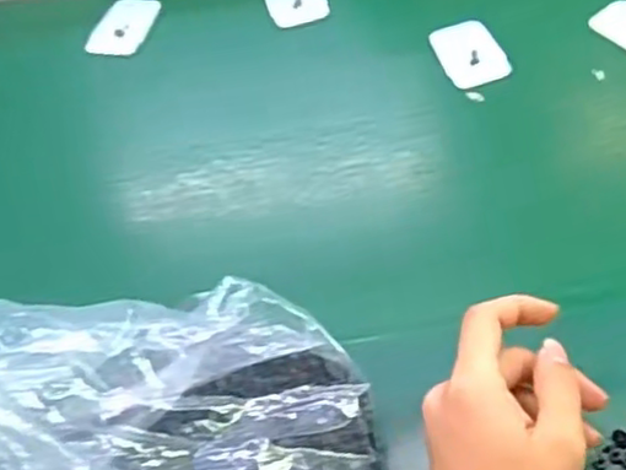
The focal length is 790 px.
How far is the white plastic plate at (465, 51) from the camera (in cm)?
59.7
